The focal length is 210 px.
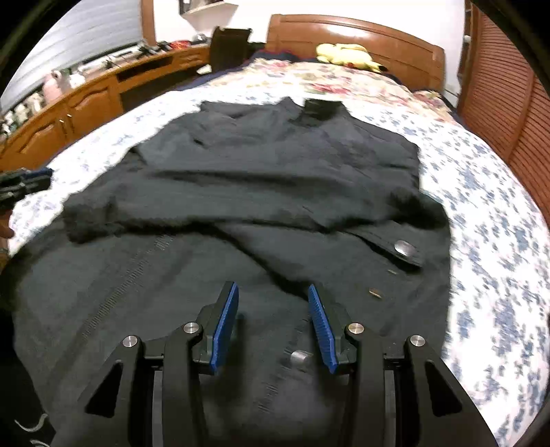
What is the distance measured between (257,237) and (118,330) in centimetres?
13.1

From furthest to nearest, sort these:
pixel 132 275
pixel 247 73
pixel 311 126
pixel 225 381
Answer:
1. pixel 247 73
2. pixel 311 126
3. pixel 132 275
4. pixel 225 381

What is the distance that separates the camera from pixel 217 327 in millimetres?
78

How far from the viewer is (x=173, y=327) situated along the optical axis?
0.400 ft

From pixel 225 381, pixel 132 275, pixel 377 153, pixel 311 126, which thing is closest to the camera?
pixel 225 381

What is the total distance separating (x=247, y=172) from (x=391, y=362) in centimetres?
19.2

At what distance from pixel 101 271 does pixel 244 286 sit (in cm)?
13.3

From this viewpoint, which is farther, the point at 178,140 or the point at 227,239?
the point at 178,140

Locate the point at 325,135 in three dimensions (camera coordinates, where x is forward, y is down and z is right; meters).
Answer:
(0.300, -0.153, 0.077)

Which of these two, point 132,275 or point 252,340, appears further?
point 132,275

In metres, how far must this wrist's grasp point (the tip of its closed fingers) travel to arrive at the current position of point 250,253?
0.042

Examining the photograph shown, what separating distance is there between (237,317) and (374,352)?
0.295 feet

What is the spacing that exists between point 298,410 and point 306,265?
0.312ft

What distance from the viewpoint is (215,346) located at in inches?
2.67

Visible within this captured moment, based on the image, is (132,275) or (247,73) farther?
(247,73)

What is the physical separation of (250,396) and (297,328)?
5.0 centimetres

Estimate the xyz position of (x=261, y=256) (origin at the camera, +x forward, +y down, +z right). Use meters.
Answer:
(0.155, 0.015, -0.011)

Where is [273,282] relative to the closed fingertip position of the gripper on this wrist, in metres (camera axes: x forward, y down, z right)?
(0.018, -0.004, -0.003)

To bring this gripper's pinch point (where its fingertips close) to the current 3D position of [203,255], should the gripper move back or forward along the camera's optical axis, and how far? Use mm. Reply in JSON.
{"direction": "forward", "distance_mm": 31}

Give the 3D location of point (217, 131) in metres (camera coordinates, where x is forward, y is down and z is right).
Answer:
(0.300, -0.162, -0.091)

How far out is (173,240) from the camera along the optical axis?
0.166m

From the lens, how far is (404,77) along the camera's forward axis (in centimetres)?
92.5

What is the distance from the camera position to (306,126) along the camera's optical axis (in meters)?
0.320

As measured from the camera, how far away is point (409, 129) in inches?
14.95

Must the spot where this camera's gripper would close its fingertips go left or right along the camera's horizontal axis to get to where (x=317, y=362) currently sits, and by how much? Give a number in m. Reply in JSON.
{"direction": "right", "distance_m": 0.022}

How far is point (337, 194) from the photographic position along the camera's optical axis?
185mm

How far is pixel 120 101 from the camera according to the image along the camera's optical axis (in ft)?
2.617
